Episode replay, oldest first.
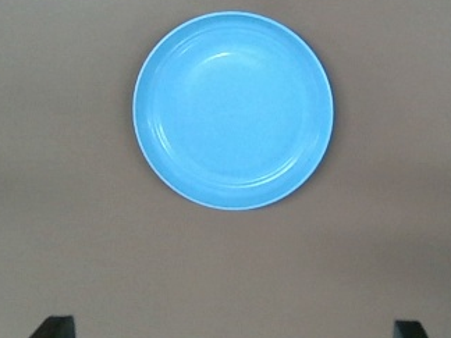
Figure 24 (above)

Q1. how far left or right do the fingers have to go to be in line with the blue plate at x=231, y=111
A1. Roughly 3.0 cm left.

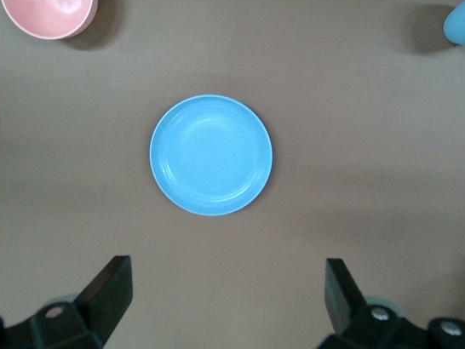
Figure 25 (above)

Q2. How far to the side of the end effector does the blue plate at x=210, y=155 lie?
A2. About 5.7 cm left.

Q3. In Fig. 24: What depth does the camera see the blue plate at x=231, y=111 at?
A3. 55.2 cm or so.

